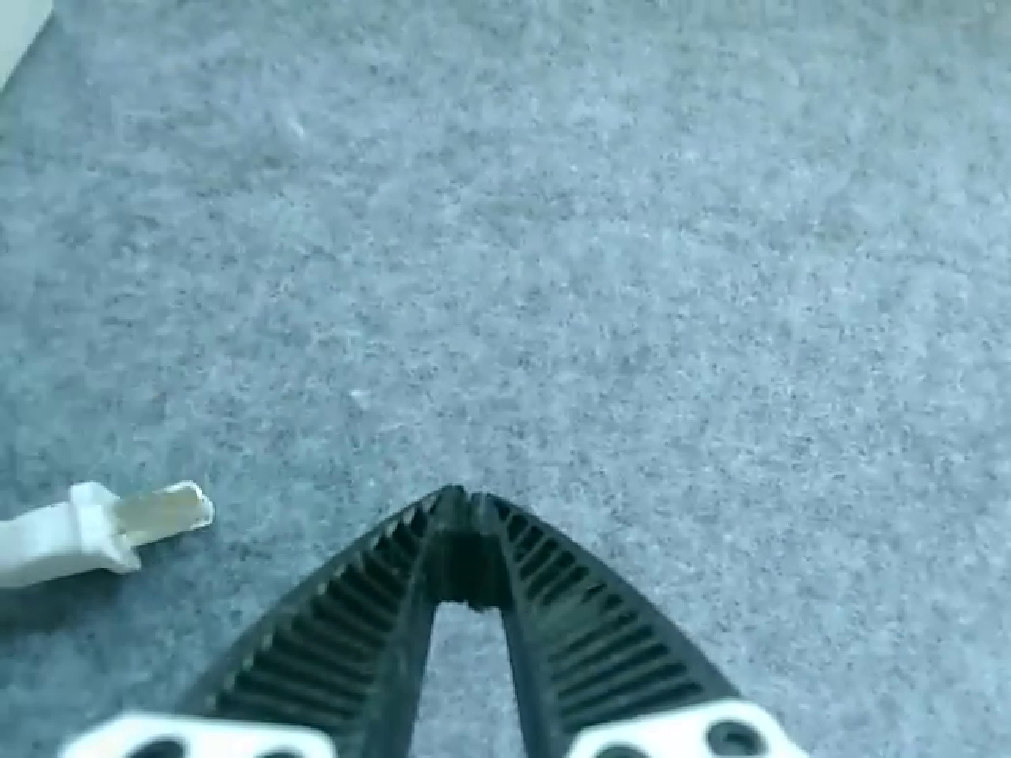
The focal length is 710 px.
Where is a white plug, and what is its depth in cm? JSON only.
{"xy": [79, 532], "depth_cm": 11.9}
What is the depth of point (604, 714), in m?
0.08
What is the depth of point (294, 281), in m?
0.16
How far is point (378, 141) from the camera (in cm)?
17.7
